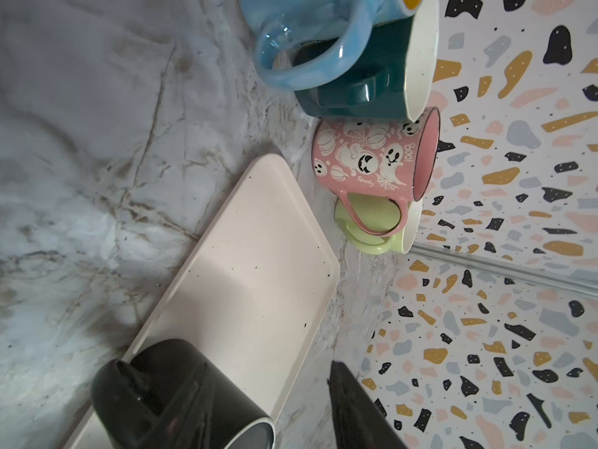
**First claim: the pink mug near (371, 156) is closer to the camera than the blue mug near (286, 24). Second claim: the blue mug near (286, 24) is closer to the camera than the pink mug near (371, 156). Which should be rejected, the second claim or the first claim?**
The first claim.

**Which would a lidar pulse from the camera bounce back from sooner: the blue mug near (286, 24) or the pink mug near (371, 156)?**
The blue mug.

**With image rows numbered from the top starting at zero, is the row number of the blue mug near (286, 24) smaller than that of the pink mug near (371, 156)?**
Yes.

